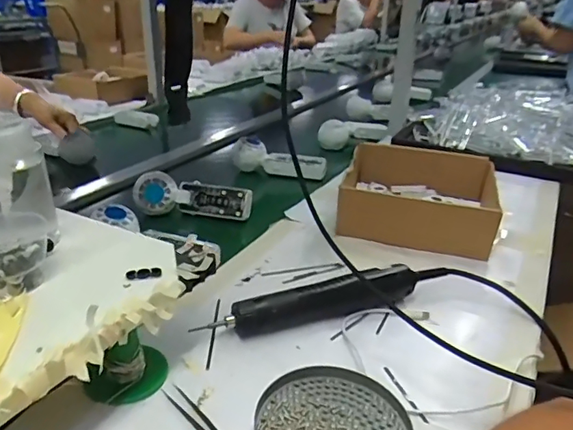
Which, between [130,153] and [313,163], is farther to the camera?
[130,153]

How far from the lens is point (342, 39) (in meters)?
2.722

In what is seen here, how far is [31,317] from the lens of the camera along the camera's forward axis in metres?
0.343

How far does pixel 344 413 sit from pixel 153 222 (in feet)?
1.529

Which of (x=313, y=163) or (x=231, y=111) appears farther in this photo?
(x=231, y=111)

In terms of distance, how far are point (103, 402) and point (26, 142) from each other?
22.5 centimetres

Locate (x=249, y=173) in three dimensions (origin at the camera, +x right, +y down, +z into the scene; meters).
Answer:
(-0.069, -0.079, 0.920)

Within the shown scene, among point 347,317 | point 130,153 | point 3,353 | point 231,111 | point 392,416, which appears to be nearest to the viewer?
point 3,353

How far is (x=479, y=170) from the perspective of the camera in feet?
2.620

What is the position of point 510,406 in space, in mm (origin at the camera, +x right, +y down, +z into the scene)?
(176, 151, 391)

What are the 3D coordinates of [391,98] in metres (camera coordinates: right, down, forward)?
(0.318, -0.355, 1.505)

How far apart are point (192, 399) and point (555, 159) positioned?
0.839m

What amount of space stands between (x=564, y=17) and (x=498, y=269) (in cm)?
171.0

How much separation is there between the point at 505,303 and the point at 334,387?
0.238m

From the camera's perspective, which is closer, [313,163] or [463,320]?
[463,320]

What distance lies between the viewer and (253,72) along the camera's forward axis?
70.50 inches

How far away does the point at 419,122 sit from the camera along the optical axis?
1.130 m

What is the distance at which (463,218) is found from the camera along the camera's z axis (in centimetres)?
60.8

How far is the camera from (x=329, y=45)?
2.652 meters

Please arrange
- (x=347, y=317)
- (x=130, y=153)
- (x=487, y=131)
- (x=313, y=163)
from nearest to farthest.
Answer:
(x=347, y=317) → (x=313, y=163) → (x=487, y=131) → (x=130, y=153)

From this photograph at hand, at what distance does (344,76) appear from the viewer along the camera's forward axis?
233.5cm

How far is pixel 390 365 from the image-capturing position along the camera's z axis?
447mm

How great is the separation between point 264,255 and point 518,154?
60.0 cm
